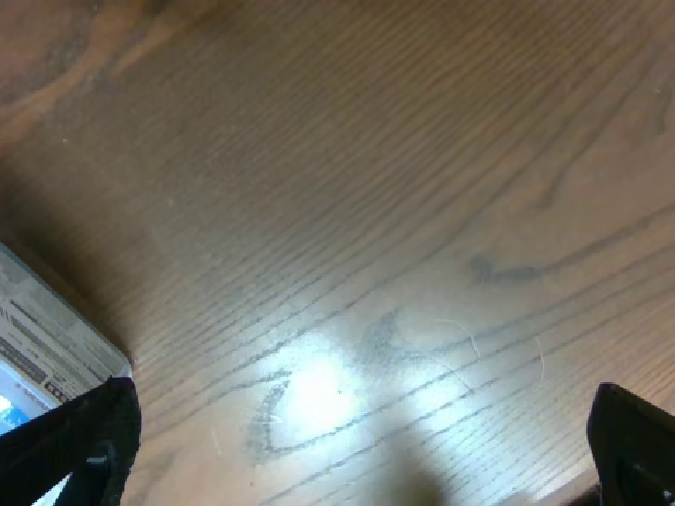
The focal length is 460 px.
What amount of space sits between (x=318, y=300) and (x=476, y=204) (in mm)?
102

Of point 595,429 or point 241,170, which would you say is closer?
point 595,429

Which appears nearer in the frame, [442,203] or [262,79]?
[262,79]

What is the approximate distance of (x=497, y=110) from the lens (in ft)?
0.770

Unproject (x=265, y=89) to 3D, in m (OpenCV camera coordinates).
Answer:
(-0.035, -0.081, 0.226)

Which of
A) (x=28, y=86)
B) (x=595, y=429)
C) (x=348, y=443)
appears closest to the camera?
(x=595, y=429)

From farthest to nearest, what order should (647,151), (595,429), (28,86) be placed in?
1. (647,151)
2. (28,86)
3. (595,429)

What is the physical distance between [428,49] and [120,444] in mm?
212

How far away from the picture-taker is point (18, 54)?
21.6cm

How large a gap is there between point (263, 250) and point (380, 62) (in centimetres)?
11.4

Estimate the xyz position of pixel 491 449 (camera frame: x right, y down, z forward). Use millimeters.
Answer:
(102, 129, 295)

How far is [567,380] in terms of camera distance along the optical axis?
284mm

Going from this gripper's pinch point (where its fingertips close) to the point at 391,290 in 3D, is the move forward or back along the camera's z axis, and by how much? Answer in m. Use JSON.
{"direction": "forward", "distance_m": 0.164}

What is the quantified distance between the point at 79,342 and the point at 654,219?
32.8 cm

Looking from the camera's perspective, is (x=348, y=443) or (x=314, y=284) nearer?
(x=314, y=284)

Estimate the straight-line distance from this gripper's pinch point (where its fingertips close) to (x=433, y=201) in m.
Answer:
0.170

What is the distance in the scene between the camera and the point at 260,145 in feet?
0.765

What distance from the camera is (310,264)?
0.827ft

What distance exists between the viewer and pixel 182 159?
233mm

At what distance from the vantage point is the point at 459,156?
0.788ft

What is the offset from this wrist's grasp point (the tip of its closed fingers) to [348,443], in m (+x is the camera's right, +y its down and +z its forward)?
(0.002, 0.085, 0.191)

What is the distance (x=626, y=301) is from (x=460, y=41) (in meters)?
0.186

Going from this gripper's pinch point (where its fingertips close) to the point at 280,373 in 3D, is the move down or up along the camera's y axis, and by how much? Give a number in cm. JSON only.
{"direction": "down", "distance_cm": 3.6}

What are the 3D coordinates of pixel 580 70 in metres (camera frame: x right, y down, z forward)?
(0.128, -0.096, 0.231)

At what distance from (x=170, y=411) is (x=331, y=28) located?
0.748ft

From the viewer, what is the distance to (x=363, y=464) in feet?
0.956

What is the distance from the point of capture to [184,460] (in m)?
0.282
